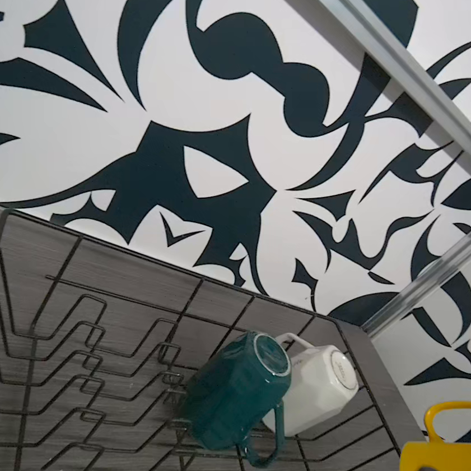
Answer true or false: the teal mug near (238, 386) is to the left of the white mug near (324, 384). True
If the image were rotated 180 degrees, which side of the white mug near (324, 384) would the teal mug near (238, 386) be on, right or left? Right
